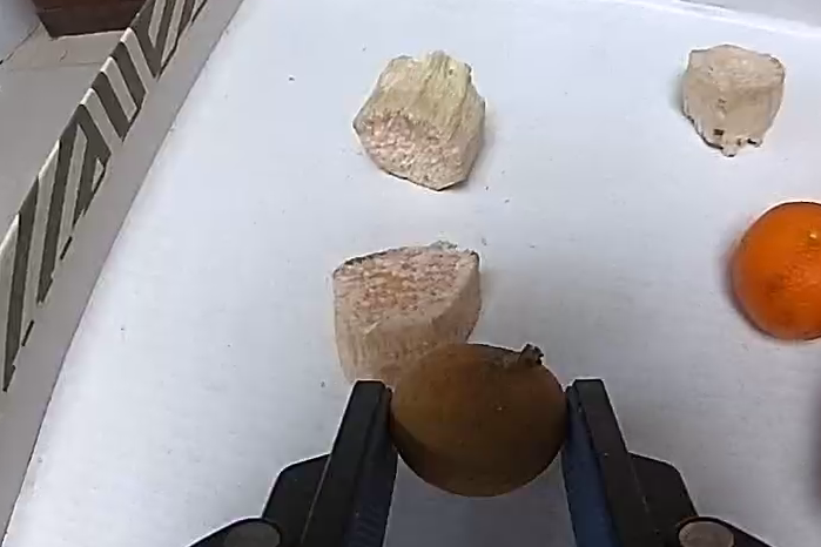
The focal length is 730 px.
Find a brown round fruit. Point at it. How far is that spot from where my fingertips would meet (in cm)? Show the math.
Where the fingertips would meet: pixel (475, 403), depth ≈ 13.1 cm
Brown round fruit: pixel (475, 411), depth ≈ 10.4 cm
Forward = object depth - fingertip depth = 10.4 - 13.1 = -2.7 cm
Right of the fingertips ≈ 0.0 cm
Down from the fingertips ≈ -0.6 cm
Distance = √(forward² + right² + down²) = √((-2.7)² + 0.0² + (-0.6)²) = 2.8 cm
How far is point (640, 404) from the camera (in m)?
0.144
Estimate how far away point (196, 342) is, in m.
0.151
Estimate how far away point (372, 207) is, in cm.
17.2
